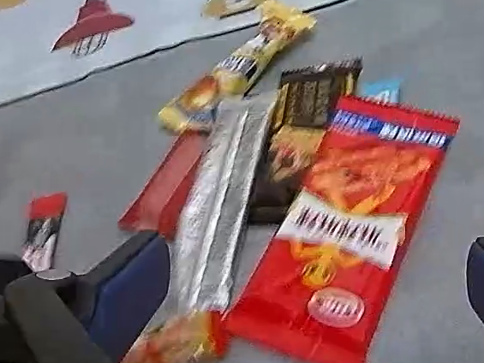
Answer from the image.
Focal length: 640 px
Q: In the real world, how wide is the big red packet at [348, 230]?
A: 56 millimetres
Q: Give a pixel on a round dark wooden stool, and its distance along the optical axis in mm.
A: Round dark wooden stool not found
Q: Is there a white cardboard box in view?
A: No
